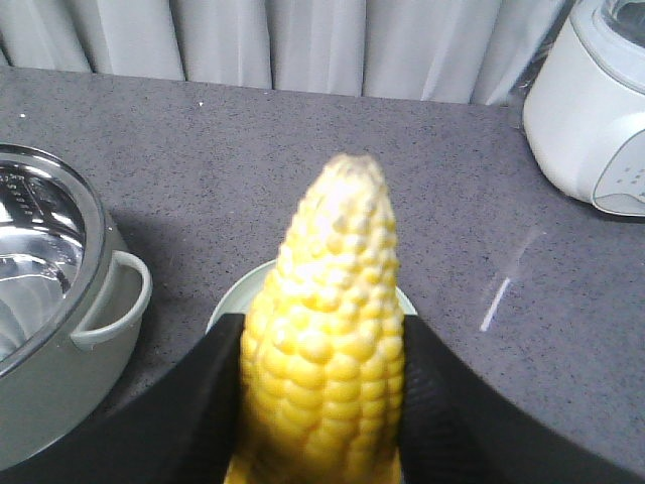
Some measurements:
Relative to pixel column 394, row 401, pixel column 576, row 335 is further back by 0.384m.
